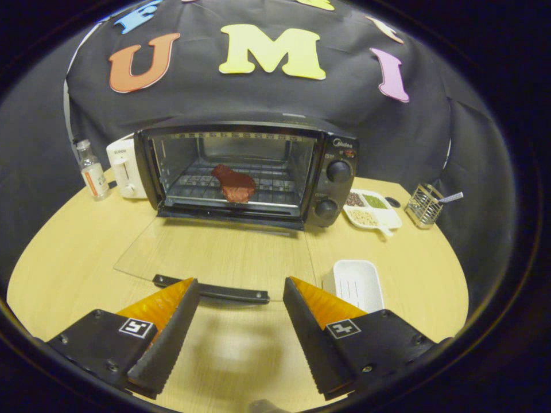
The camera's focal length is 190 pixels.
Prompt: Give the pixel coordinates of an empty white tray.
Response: (357, 284)

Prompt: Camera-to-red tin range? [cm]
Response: Not visible

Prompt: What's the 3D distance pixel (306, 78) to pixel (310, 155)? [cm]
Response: 45.8 cm

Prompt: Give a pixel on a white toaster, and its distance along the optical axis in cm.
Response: (124, 169), 29.5 cm

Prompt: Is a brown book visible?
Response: No

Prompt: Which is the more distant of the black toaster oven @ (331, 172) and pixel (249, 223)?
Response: Pixel (249, 223)

